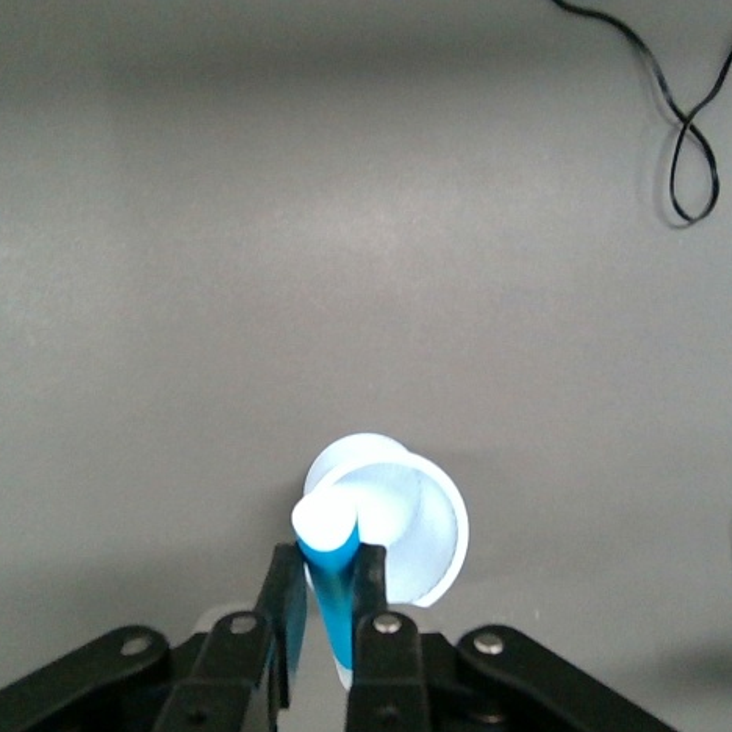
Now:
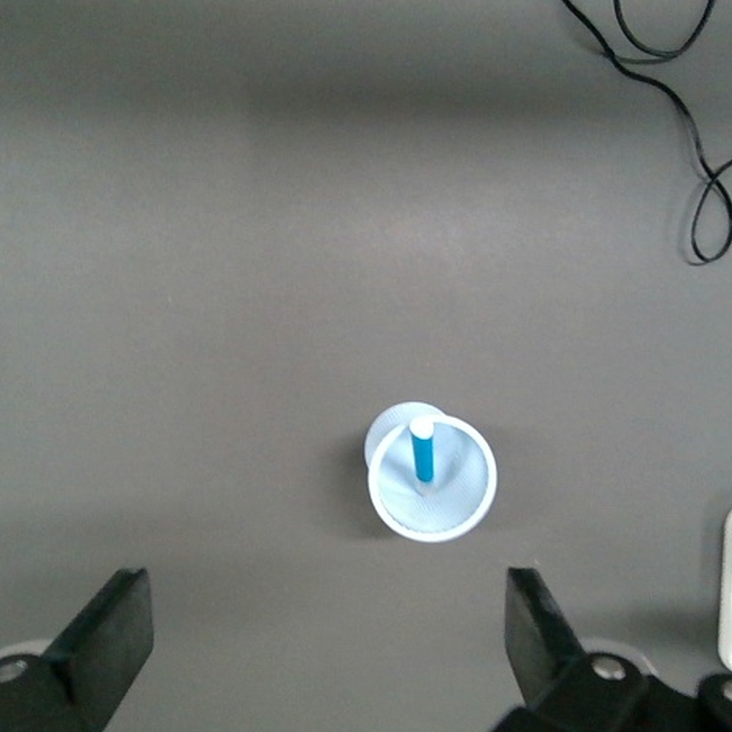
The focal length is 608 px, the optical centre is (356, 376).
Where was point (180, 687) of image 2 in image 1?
out of view
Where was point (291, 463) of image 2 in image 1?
[212, 530]
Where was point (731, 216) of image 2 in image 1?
[712, 165]
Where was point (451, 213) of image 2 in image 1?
[377, 195]
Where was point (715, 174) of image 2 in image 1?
[688, 118]
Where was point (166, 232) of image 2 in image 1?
[17, 255]
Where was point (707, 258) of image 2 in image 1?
[692, 218]
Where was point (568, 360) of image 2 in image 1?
[543, 359]
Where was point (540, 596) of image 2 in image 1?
on the gripper
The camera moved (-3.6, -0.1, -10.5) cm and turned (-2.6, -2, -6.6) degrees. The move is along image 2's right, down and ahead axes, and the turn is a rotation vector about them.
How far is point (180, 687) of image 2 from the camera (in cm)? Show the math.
Match in image 1: out of view, so can't triangulate
Depth by eye ≈ 51.6 cm
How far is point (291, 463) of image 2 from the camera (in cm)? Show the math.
Match in image 1: (212, 530)
Lens distortion: small
Corrected for the turn = (212, 530) rotated by (2.6, 2, 6.6) degrees = (221, 484)
Parallax in x = 221 - 291 = -70 px
Pixels from centre = 221 - 356 = -135 px
Depth = (focal length · move right - pixels from centre · move ahead) / parallax = (608 · (-3.6) - (-135) · (-10.5)) / (-70) = (-2188.8 - 1417.5) / (-70) = -3606.3 / (-70) = 51.5 cm
